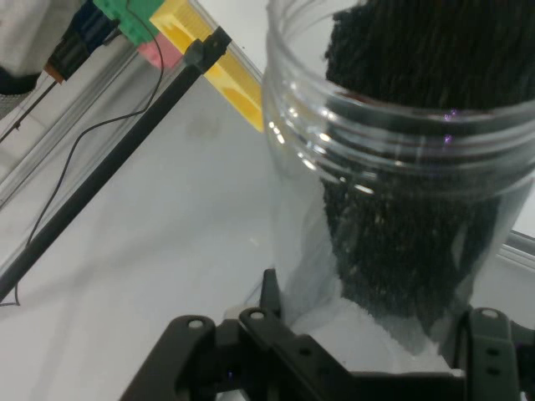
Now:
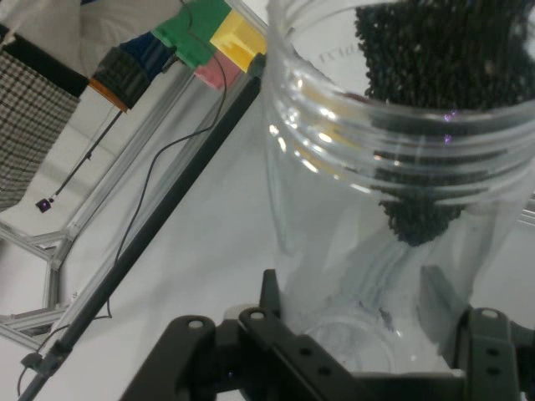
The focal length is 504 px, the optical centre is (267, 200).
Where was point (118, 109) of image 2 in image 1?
[52, 79]
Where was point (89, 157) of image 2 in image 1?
[17, 127]
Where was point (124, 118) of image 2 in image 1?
[59, 89]
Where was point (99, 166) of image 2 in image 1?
[28, 138]
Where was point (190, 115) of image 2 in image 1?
[129, 93]
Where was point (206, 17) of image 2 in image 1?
out of view
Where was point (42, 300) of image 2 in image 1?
out of view
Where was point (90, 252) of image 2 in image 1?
[11, 228]
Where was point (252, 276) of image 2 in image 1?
[180, 266]
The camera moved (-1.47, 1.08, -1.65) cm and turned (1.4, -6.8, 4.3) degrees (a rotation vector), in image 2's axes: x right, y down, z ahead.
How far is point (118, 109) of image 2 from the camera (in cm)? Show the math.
Match in image 1: (52, 79)
Lens distortion: small
Corrected for the turn = (52, 79) rotated by (-1.4, 6.8, -4.3) degrees = (113, 110)
Disparity in x = 113 − 118 = -5 px, too small to triangulate
Estimated depth ≈ 317.4 cm
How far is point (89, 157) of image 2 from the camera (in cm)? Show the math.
Match in image 1: (17, 127)
Lens distortion: small
Corrected for the turn = (17, 127) rotated by (-1.4, 6.8, -4.3) degrees = (84, 159)
Disparity in x = 84 − 89 = -5 px, too small to triangulate
Estimated depth ≈ 318.0 cm
